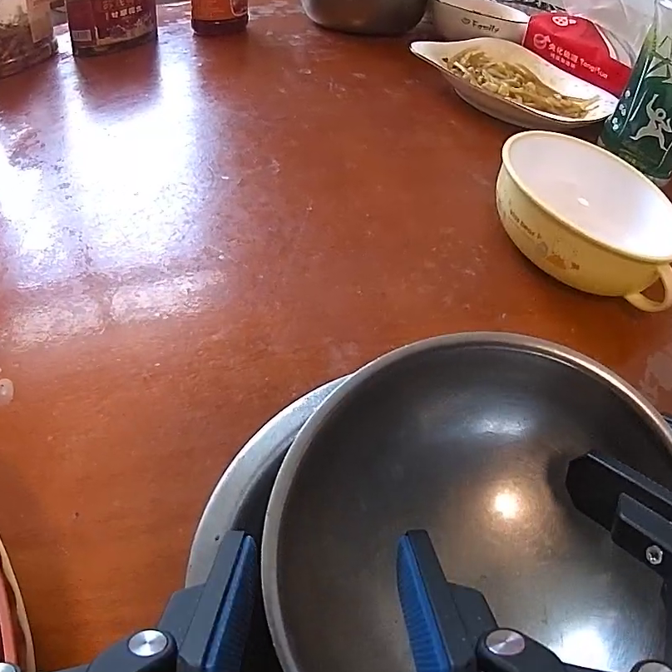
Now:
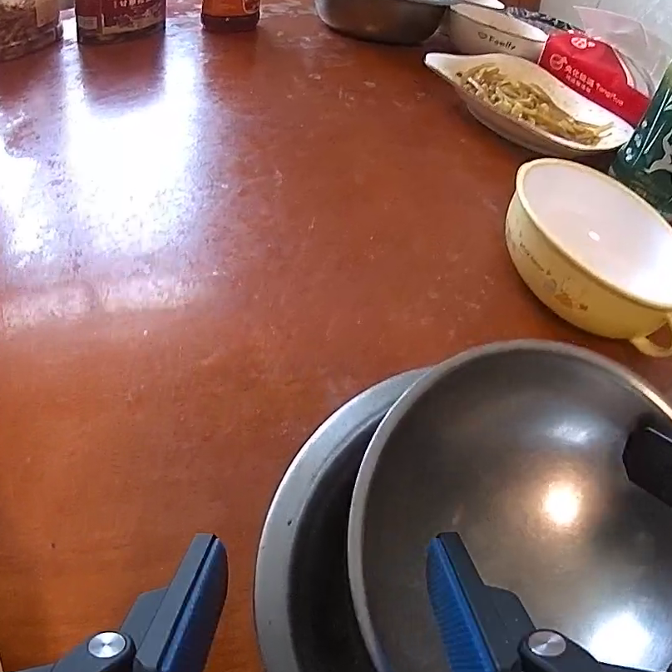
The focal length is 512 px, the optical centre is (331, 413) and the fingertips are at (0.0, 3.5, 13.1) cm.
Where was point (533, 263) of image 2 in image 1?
[524, 228]
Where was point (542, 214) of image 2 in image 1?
[531, 182]
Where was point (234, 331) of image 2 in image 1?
[241, 308]
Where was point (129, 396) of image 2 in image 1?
[144, 373]
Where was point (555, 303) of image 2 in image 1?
[548, 265]
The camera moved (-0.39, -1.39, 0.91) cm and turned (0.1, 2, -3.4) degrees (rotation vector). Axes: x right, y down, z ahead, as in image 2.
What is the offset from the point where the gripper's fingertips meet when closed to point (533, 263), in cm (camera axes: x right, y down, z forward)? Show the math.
In image 1: (524, 228)
Lens distortion: too large to triangulate
Depth ~ 22.3 cm
Right of the camera ~ 9.6 cm
Down from the camera ~ -7.2 cm
From the fingertips = (right, down, depth) - fingertips = (9.6, -7.2, 22.3) - (0.0, 3.5, 13.1) = (9.6, -10.7, 9.2) cm
Would closing now pinch that exact spot? no
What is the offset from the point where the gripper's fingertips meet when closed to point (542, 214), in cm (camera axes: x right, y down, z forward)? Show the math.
In image 1: (531, 182)
Lens distortion: too large to triangulate
Depth ~ 25.0 cm
Right of the camera ~ 11.6 cm
Down from the camera ~ -11.0 cm
From the fingertips = (right, down, depth) - fingertips = (11.6, -11.0, 25.0) - (0.0, 3.5, 13.1) = (11.6, -14.5, 11.9) cm
Would closing now pinch that exact spot? no
